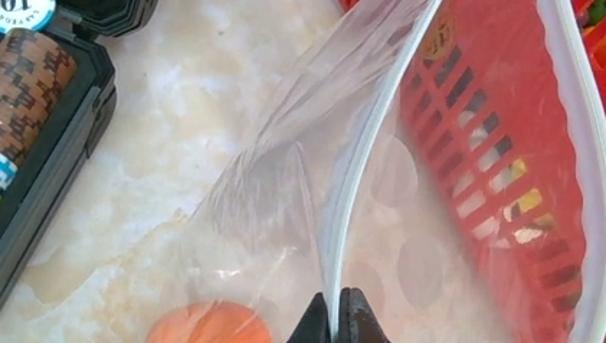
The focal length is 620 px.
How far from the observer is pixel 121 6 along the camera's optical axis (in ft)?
1.200

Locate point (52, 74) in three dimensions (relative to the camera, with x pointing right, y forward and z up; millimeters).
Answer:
(-131, 339, 50)

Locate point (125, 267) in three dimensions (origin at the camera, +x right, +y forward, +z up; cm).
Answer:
(-10.2, 36.5, -5.6)

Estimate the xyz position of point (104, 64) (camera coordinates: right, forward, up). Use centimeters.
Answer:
(-11.0, 36.0, 5.9)

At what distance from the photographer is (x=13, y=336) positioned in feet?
1.101

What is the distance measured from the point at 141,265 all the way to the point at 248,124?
0.119 meters

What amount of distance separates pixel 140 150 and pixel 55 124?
0.067m

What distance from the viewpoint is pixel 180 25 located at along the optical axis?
0.445 meters

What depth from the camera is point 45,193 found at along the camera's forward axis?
0.329 m

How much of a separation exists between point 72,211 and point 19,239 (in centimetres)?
5.7

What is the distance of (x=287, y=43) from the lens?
0.461 meters

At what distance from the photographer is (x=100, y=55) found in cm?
36.1

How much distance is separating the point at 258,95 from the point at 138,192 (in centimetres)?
10.7

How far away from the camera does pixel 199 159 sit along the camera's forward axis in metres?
0.406

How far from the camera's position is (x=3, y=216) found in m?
0.312

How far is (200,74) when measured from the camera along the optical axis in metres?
0.432
